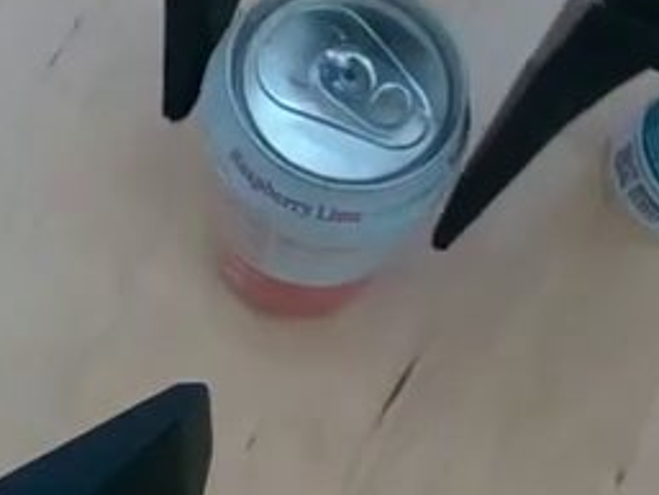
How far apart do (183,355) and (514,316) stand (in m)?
0.120

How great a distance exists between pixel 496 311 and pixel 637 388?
0.062 meters

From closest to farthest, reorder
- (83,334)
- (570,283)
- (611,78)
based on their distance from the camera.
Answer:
(611,78) < (83,334) < (570,283)

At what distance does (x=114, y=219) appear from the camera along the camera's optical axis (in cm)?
29.1

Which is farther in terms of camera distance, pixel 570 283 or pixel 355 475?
pixel 570 283

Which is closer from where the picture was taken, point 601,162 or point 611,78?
point 611,78

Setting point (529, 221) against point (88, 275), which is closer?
point (88, 275)

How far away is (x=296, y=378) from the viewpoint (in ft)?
0.940

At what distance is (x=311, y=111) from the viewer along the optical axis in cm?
18.9

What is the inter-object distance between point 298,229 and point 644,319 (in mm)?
176

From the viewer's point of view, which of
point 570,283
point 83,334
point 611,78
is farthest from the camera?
point 570,283

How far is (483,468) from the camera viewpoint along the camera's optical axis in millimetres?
288

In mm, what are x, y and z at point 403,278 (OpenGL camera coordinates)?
(28, -11, -302)

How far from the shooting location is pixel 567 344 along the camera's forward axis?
305 millimetres

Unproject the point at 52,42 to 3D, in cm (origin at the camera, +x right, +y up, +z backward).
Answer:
(-9.7, 7.2, -30.4)

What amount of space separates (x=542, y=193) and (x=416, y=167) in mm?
146

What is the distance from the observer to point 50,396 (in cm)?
27.3

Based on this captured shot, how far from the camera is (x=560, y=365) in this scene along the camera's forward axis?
303mm

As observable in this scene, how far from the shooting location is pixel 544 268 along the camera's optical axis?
31.1 cm

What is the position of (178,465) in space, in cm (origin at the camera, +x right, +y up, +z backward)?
(-1.7, -2.5, -9.5)

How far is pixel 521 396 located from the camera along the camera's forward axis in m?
0.297

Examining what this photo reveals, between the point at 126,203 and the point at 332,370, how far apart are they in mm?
91

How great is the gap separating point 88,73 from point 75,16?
0.074ft
